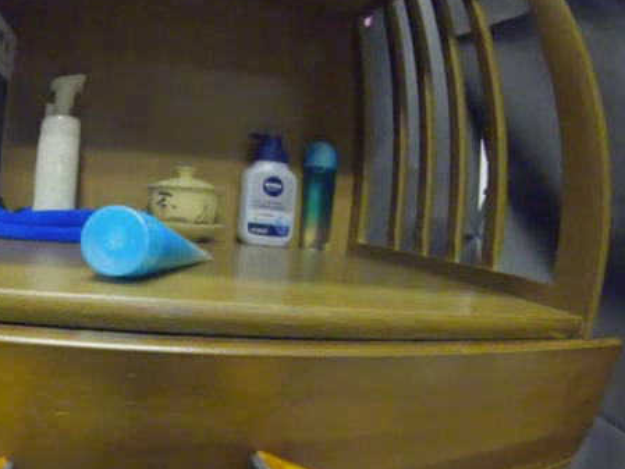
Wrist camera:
is the blue tube at (137, 244) closer than 8 centimetres to the camera
Return a boolean.

False

Measure the straight-line distance from the wooden countertop at (350, 306) to pixel (245, 244).

Approximately 31.7 centimetres.

What's the range from the camera to the teal bottle at (318, 187)?

Approximately 52.6 centimetres.

